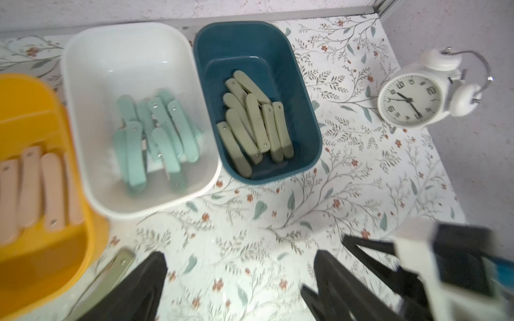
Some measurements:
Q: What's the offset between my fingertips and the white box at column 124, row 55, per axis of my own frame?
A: Along the gripper's own axes, the white box at column 124, row 55 is offset from the fingertips by 179 mm to the left, 96 mm up and 245 mm forward.
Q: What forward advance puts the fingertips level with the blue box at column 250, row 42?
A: The fingertips would draw even with the blue box at column 250, row 42 after a forward move of 304 mm.
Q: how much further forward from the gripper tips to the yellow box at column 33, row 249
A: Only counting the approach direction, the yellow box at column 33, row 249 is forward of the fingertip plane by 97 mm.
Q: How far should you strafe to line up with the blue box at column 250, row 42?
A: The sideways correction needed to align the end effector with the blue box at column 250, row 42 is 10 mm to the right.
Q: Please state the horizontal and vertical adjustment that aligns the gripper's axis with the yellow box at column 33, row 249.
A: In the gripper's frame, pointing the fingers straight at the yellow box at column 33, row 249 calls for a shift of 277 mm to the left and 118 mm down.
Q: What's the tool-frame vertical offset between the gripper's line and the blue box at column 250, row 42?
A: In the wrist camera image, the vertical offset of the blue box at column 250, row 42 from the gripper's pointing line is 117 mm up.
